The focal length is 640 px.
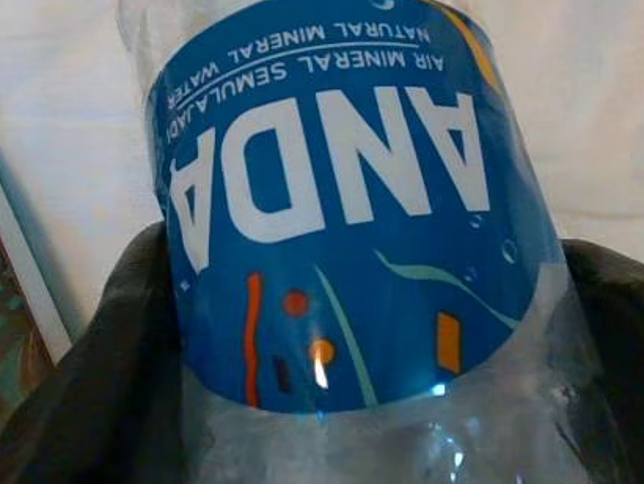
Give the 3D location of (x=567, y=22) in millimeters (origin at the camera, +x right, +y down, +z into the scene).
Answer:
(57, -51, 144)

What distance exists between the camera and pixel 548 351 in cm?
7.6

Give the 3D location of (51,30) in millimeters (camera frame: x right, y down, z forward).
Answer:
(-70, -54, 161)

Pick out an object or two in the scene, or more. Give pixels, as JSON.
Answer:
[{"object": "clear plastic water bottle", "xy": [329, 194]}]

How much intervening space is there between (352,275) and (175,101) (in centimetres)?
3.7

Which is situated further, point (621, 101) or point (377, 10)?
point (621, 101)

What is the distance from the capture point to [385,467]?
0.068 metres

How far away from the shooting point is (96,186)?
5.56 inches

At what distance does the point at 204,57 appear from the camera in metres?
0.084

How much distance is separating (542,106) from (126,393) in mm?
107

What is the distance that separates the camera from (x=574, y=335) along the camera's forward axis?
0.264 ft

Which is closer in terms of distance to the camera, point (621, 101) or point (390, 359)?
point (390, 359)

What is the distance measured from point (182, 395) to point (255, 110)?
3.6cm

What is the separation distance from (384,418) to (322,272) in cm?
1.7

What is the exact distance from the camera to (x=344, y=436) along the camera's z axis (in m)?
0.068

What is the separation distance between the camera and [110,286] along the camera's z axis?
84 mm

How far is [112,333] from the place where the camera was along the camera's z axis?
74 millimetres
